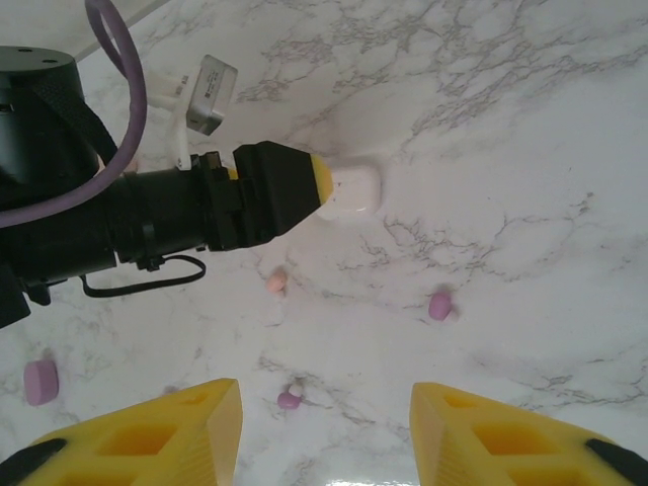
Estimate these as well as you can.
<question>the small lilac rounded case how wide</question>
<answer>4.5 centimeters</answer>
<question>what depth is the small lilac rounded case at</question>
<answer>52.9 centimeters</answer>
